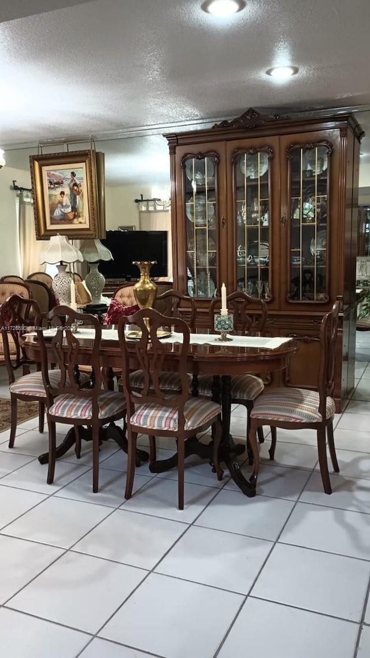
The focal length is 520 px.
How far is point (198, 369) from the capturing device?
2.62m

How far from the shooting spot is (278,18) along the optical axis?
8.80 ft

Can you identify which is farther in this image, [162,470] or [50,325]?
[50,325]

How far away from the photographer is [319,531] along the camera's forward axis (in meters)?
2.35

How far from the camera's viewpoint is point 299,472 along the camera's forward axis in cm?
300

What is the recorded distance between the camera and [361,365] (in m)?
5.77

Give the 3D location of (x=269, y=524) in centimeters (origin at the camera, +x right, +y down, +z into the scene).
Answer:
(39, 90, 241)

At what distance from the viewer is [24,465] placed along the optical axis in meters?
3.15

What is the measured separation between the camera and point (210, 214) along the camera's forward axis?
14.8 ft

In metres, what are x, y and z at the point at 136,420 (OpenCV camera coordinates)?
(-0.24, 0.46, 2.61)

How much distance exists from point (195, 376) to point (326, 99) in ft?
7.97

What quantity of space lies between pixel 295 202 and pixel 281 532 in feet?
8.99

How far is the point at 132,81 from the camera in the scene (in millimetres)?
3607

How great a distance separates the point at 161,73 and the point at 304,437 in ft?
8.57

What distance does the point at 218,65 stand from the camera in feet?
10.9

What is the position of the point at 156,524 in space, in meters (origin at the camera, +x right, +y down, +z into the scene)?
(-0.13, 0.91, 2.43)

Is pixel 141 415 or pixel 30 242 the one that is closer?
pixel 141 415

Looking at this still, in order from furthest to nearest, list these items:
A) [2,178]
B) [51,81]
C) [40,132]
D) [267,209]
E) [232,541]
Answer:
[2,178]
[40,132]
[267,209]
[51,81]
[232,541]

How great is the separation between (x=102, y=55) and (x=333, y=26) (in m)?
1.33

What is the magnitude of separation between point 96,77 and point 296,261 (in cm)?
203

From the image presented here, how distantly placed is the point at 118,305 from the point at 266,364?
1.45 m

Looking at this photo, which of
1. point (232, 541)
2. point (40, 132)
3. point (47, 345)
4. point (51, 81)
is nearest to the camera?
point (232, 541)

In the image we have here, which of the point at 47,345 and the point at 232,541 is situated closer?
the point at 232,541
